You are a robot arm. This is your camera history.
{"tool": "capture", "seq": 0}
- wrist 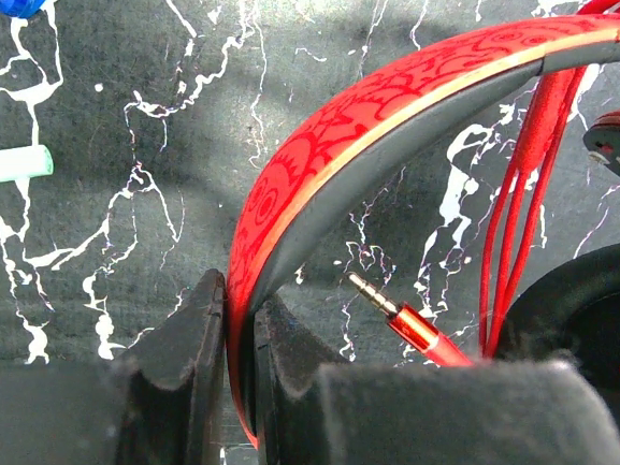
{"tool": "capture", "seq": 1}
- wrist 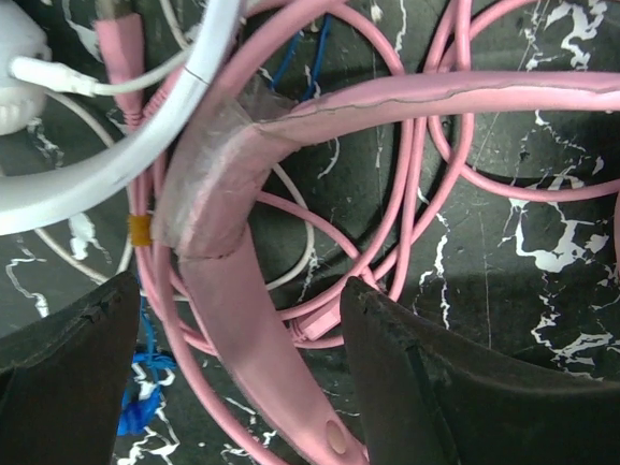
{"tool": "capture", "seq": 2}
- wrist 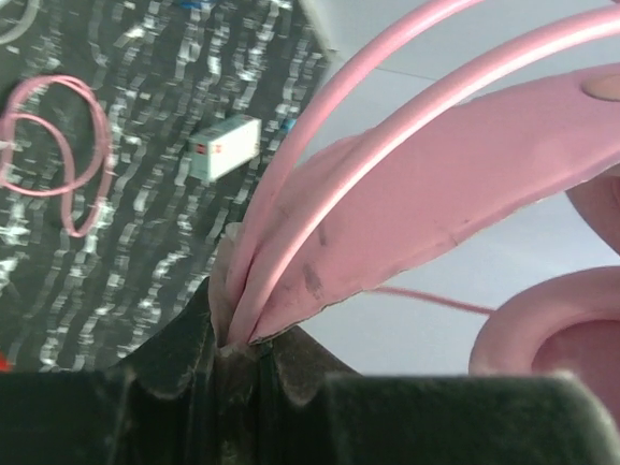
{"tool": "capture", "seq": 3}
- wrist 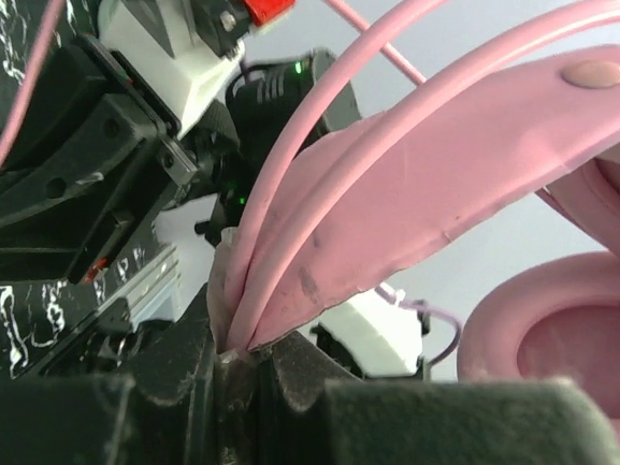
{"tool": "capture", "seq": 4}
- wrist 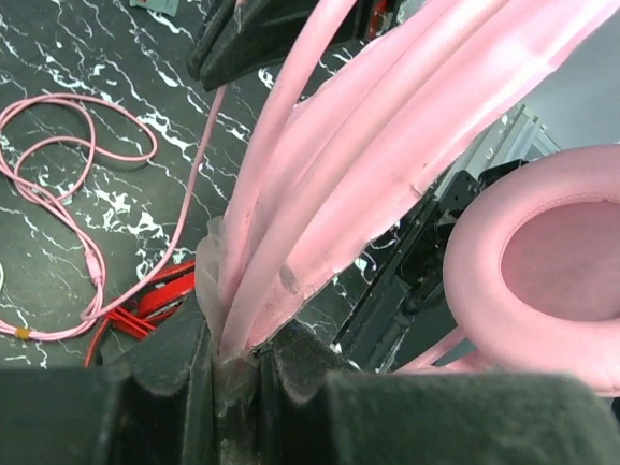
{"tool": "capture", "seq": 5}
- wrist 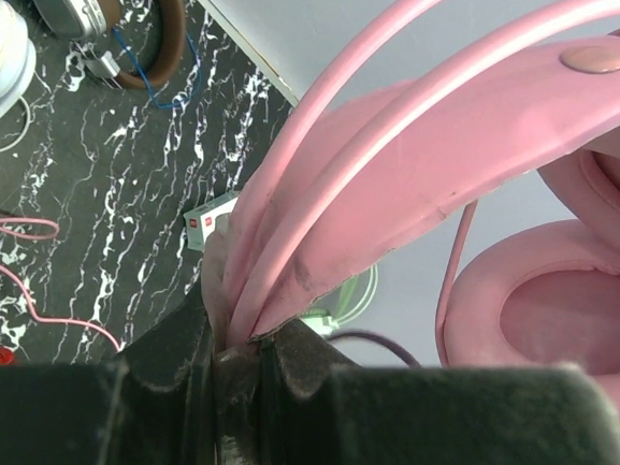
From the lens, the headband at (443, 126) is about 4in away.
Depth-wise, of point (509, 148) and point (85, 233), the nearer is point (509, 148).
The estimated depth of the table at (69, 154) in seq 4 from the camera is 18in.
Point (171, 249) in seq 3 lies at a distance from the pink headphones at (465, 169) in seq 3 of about 33in.
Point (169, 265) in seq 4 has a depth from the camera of 19in.
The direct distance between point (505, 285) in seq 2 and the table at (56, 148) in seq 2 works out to 27in.
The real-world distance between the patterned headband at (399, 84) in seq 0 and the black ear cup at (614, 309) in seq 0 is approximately 5in.
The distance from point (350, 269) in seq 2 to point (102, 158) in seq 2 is 16in.
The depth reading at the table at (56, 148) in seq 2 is 15in.
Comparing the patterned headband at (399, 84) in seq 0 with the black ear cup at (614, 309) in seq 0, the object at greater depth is the black ear cup.
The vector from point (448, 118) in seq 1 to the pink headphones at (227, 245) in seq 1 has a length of 3in.
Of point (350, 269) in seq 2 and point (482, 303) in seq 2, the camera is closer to point (350, 269) in seq 2.
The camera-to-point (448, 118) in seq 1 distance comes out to 6in.
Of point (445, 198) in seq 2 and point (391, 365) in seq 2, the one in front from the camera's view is point (445, 198) in seq 2.
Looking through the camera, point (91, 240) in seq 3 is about 8in away.
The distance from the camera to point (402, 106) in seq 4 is 4in.
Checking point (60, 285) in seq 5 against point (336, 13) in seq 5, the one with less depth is point (60, 285) in seq 5.
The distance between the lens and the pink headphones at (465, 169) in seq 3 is 4in.
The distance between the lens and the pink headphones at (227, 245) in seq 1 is 6in.
